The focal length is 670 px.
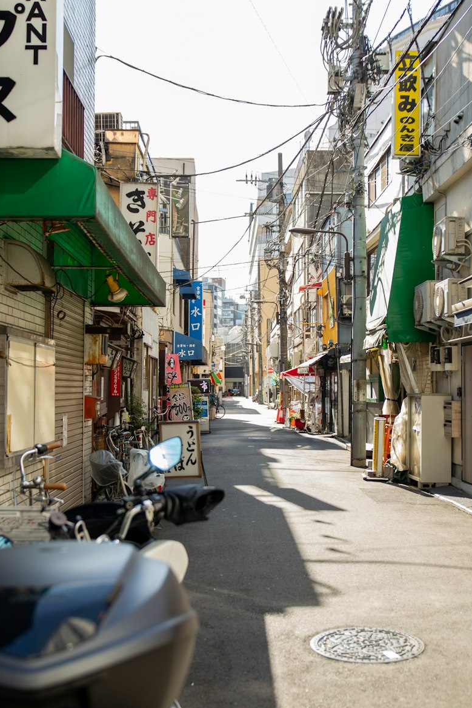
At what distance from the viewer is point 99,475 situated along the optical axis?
922 centimetres

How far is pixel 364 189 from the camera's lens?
16.0 m

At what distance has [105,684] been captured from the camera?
180cm

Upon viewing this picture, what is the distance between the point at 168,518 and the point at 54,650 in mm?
1294

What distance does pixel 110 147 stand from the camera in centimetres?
1755

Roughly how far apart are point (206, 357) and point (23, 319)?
1318 inches

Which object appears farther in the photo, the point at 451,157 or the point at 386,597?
the point at 451,157

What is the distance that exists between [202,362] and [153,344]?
9.82 meters

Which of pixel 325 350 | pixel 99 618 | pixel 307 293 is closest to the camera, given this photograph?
pixel 99 618

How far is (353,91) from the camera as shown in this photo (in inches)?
609

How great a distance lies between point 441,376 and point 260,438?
1312 centimetres

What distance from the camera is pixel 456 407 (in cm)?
1217

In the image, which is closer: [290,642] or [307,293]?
[290,642]

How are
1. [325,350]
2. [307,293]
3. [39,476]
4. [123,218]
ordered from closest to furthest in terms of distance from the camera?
[39,476] < [123,218] < [325,350] < [307,293]

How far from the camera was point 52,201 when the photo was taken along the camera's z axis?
213 inches

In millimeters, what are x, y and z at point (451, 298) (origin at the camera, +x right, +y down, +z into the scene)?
(3591, -928, 11171)

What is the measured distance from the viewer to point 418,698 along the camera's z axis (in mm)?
4043

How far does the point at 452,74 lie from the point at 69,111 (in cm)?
713

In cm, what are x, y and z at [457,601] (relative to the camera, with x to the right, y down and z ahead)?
(195, 218, 589)

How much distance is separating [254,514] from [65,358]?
3666 millimetres

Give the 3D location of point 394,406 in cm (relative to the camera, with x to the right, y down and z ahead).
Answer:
(357, 117, 1506)

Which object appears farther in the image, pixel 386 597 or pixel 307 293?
pixel 307 293

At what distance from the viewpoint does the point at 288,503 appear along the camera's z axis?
11.0 metres
